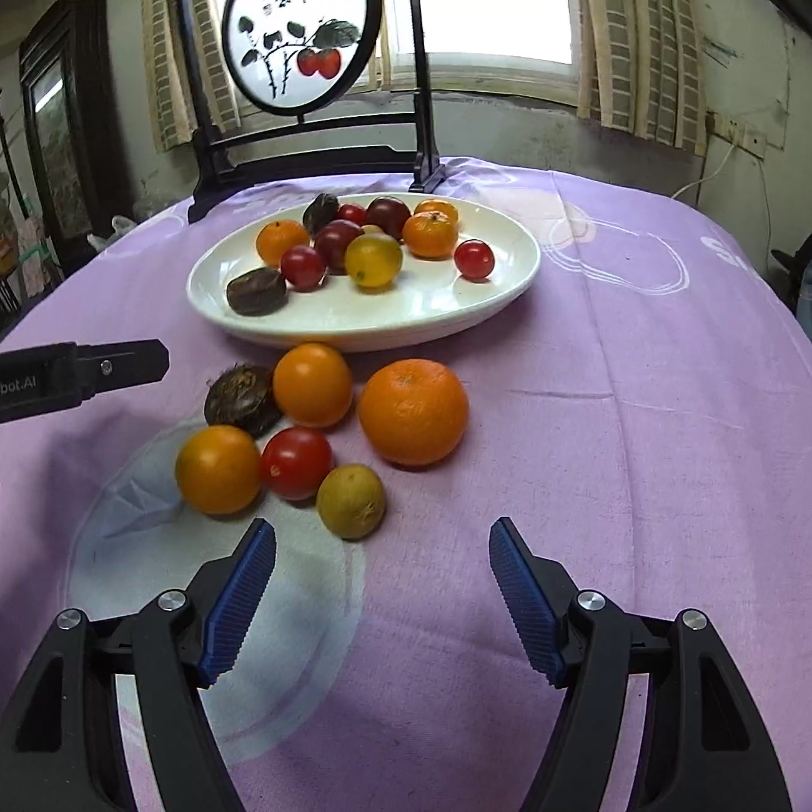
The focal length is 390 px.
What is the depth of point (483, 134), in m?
0.80
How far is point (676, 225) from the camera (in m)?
0.32
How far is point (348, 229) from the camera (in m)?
0.25
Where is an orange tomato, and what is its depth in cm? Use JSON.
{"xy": [219, 469], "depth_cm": 14.1}
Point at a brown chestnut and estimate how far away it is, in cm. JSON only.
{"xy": [241, 400], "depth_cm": 17.6}
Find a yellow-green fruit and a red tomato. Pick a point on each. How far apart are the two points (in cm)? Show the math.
Yellow-green fruit: at (351, 500), depth ≈ 13.5 cm
Red tomato: at (297, 462), depth ≈ 14.5 cm
Gap in the image plane ≈ 2.5 cm
Depth gap = 14.5 − 13.5 = 1.0 cm
Total distance = √(gap in the image plane² + depth gap²) = √(2.5² + 1.0²) = 2.7 cm
